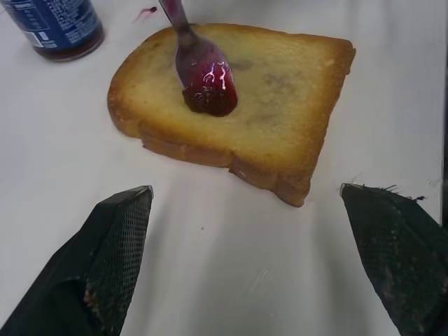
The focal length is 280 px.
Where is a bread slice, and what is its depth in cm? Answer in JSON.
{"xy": [288, 75], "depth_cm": 15.3}
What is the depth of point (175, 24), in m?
0.128
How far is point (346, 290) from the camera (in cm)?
11.2
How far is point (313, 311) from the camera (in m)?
0.109
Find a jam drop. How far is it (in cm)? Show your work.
Pixel: (211, 94)
Endpoints: (184, 98), (233, 85)
Apparent size = sqrt((233 - 184)^2 + (98 - 85)^2) = 51 px
Physical size: about 2.6 cm
Distance from the camera = focal length * physical size / apparent size = 280 * 2.6 / 51 = 14.3 cm
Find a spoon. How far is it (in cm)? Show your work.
Pixel: (204, 73)
Endpoints: (175, 62), (221, 50)
Apparent size = sqrt((221 - 175)^2 + (62 - 50)^2) = 48 px
Physical size: about 2.4 cm
Distance from the camera = focal length * physical size / apparent size = 280 * 2.4 / 48 = 14.0 cm
